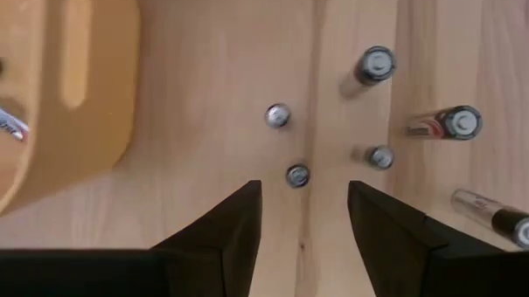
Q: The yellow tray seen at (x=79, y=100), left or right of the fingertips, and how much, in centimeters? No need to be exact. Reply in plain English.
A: About 10 cm to the left, I think.
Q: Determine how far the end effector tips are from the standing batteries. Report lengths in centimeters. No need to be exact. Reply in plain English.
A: About 5 cm from the standing batteries.
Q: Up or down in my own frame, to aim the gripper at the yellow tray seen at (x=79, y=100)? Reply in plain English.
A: The gripper should go up.
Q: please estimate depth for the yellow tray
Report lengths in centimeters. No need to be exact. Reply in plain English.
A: 12 cm, roughly.
